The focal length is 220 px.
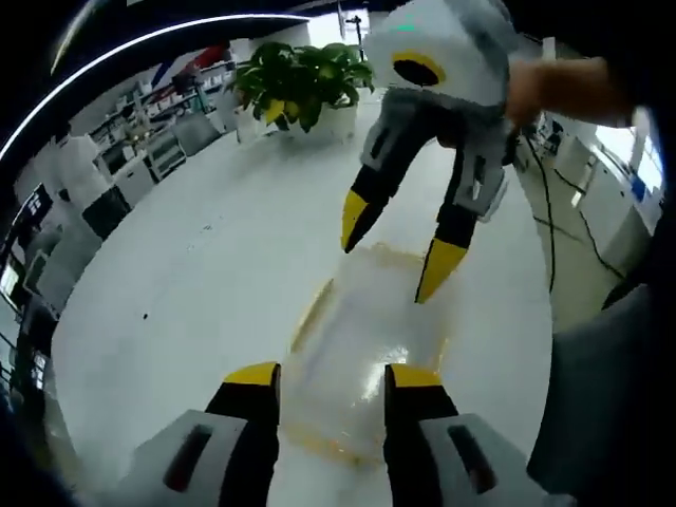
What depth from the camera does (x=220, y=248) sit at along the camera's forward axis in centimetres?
35.1

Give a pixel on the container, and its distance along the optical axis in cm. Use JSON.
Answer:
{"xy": [364, 338], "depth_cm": 23.1}

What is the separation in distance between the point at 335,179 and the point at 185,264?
33.6 centimetres

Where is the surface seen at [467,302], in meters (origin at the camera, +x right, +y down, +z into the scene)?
(0.162, 0.050, 0.236)

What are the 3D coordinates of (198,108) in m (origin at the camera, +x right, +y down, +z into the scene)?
(-2.270, -2.537, 2.527)

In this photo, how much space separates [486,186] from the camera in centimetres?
10.3

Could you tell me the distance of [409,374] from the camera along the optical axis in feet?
0.301

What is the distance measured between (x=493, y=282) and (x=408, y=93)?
253mm

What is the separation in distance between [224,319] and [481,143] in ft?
1.059

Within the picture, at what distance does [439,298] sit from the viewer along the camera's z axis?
24.7 cm

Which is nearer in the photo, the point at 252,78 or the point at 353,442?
the point at 353,442

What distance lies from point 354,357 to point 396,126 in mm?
215

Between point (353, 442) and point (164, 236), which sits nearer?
point (353, 442)

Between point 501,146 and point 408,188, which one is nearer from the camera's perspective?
point 501,146

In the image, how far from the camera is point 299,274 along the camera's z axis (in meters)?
0.296

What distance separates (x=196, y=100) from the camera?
8.030 ft

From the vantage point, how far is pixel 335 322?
0.247m

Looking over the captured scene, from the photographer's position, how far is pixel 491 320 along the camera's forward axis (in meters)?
0.216
